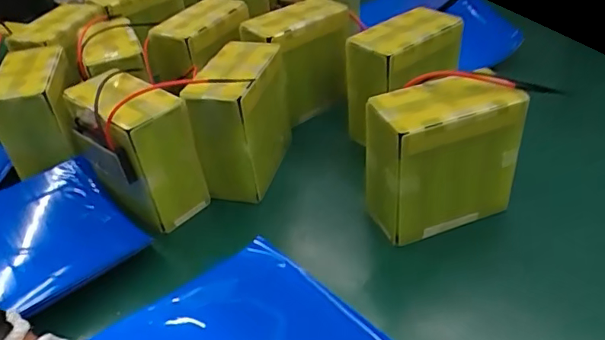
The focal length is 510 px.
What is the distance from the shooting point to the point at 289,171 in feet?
2.207

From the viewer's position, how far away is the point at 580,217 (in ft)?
2.473

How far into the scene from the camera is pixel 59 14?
779mm

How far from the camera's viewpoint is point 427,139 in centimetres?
46.6

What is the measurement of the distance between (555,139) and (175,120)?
523 millimetres

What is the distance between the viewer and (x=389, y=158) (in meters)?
0.483

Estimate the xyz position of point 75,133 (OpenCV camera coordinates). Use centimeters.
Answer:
(-26.5, -4.2, 59.0)

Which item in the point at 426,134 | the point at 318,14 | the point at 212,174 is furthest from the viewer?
the point at 318,14

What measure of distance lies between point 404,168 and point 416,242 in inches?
4.02

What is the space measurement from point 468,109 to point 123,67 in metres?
0.419

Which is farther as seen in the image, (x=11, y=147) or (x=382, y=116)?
(x=11, y=147)

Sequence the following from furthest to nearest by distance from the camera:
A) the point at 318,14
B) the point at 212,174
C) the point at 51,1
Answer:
the point at 51,1 → the point at 318,14 → the point at 212,174

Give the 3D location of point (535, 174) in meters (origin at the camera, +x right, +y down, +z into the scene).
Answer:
(0.336, 0.006, 0.732)

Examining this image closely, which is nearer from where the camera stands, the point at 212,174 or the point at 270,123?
the point at 212,174

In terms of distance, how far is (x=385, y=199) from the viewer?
51.8 centimetres

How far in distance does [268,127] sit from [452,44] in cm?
26.2

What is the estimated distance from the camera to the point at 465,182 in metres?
0.518

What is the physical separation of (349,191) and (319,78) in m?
0.181

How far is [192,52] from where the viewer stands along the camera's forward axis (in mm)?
706

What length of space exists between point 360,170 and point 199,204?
0.202 metres

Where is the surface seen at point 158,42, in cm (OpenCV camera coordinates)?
(-19.5, -17.2, 68.4)

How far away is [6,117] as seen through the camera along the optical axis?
607 mm
